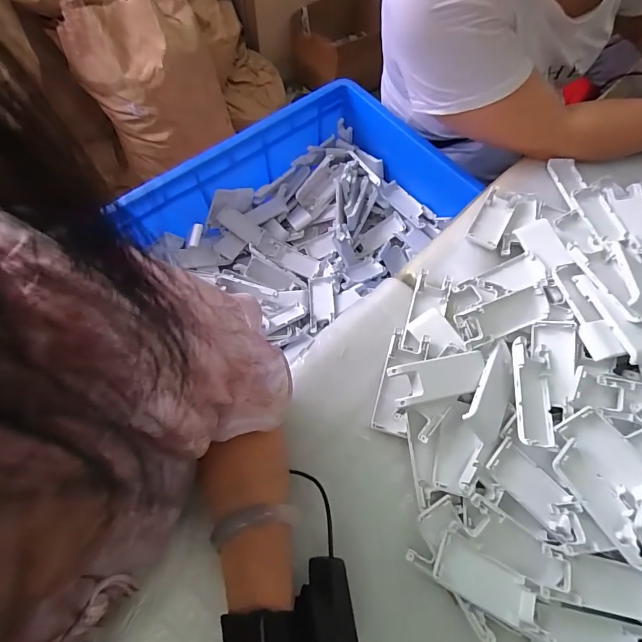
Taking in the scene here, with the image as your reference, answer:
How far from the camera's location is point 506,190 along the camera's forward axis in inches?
20.15

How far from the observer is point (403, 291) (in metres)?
0.458

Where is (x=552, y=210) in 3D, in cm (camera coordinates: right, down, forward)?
(30.1, -14.4, 51.0)

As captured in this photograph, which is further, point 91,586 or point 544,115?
point 544,115

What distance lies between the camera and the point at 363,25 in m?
1.647

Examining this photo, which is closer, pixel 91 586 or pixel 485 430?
pixel 91 586

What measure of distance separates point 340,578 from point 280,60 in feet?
6.242

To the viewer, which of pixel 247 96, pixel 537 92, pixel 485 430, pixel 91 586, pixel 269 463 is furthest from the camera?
pixel 247 96

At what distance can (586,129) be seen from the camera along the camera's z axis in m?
0.517

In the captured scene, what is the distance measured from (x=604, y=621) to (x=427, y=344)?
27.1 centimetres

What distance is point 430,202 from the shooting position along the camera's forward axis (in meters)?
0.706

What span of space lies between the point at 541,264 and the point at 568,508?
0.254 meters

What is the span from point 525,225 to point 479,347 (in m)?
0.183

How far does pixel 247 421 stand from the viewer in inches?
12.11

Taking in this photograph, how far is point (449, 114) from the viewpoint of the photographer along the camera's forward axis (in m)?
0.505

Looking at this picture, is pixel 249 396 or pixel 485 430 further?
pixel 485 430

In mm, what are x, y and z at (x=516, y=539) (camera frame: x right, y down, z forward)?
(175, 196, 351)

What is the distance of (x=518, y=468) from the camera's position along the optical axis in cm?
36.5

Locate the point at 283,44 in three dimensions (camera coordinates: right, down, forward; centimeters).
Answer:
(-15.6, -114.6, 162.8)

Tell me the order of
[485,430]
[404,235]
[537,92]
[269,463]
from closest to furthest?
[269,463] → [485,430] → [537,92] → [404,235]

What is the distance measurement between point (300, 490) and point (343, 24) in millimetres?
1923

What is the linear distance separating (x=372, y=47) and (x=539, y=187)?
123.9 centimetres

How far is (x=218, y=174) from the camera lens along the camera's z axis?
2.158 feet
